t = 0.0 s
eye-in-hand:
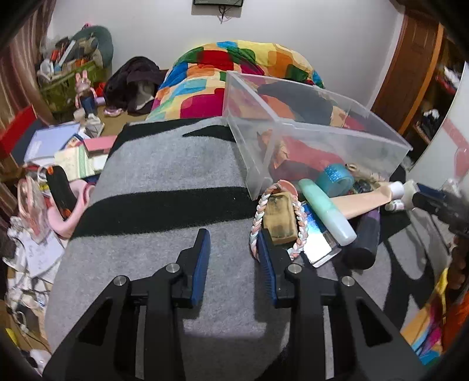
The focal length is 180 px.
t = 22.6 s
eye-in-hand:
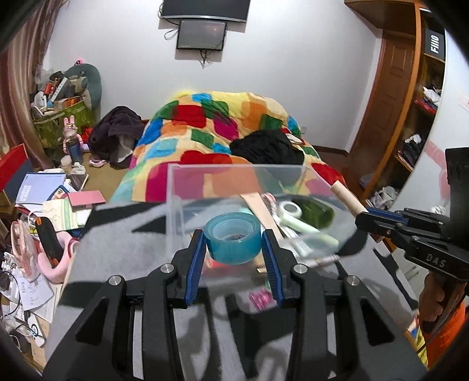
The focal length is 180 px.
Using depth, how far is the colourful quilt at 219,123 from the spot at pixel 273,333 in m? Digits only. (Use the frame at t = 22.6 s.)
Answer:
0.800
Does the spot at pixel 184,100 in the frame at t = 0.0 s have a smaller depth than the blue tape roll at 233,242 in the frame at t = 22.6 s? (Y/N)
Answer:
N
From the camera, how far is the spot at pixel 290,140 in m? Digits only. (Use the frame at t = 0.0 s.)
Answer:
0.118
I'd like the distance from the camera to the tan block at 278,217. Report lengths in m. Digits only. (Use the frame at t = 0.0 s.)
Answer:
0.130
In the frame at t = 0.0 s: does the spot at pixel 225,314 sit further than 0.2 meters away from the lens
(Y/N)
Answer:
N
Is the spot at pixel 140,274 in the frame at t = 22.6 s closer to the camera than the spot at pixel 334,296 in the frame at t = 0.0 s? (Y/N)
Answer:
N
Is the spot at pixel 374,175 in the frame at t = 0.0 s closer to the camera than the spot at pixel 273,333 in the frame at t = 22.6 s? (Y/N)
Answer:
N
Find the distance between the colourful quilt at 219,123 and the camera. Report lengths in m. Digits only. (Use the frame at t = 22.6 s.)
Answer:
0.792
